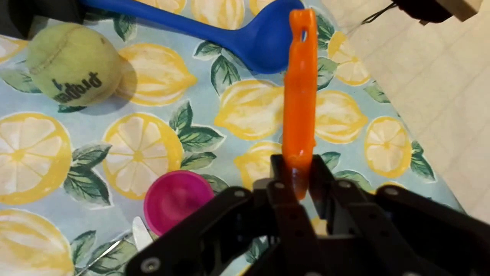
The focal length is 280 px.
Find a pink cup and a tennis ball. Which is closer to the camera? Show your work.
Pink cup: at (179, 199), depth ≈ 25.0 cm
Tennis ball: at (74, 65), depth ≈ 20.5 cm
Comparison: 20.5 < 25.0
Closer to the camera: tennis ball
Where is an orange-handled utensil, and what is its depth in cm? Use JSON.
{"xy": [300, 99], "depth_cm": 14.9}
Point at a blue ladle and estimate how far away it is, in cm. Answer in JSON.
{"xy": [264, 44], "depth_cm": 31.1}
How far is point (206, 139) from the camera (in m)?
0.288
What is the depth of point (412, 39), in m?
1.488
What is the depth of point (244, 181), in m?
0.291
